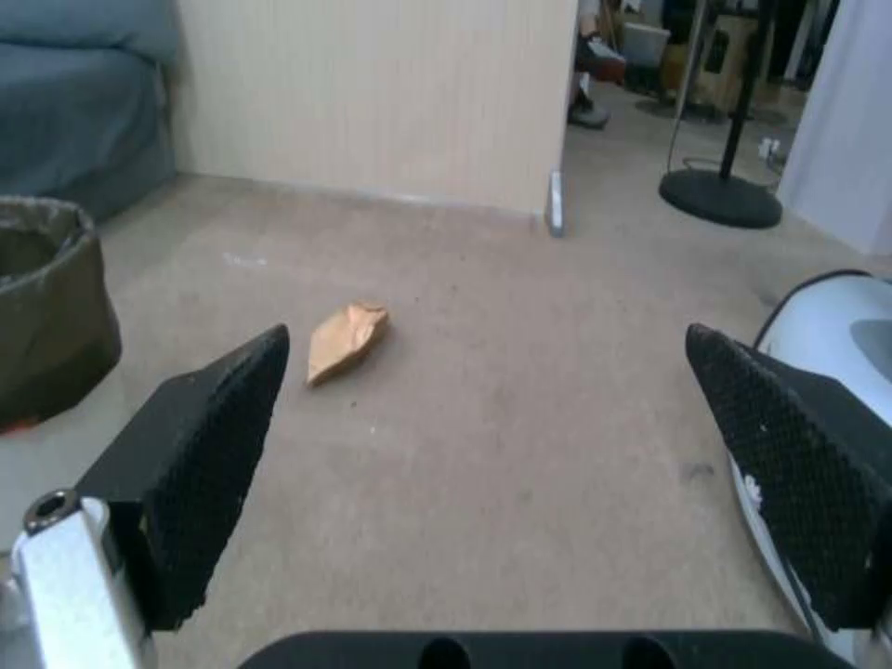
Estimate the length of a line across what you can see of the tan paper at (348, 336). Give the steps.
Real size: about 16.1 cm
Edges: (308, 368), (384, 308)
Size in pixels = sqrt((384 - 308)^2 + (368 - 308)^2) = 97 px
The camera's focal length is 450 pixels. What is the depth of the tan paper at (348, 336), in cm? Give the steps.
Distance from the camera = focal length * real size / size in pixels = 450 * 16.1 / 97 = 74.7 cm
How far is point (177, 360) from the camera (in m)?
0.80
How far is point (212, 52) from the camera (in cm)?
137.4
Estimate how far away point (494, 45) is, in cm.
127.4
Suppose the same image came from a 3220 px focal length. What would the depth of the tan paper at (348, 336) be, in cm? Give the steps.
Distance from the camera = focal length * real size / size in pixels = 3220 * 16.1 / 97 = 534.5 cm
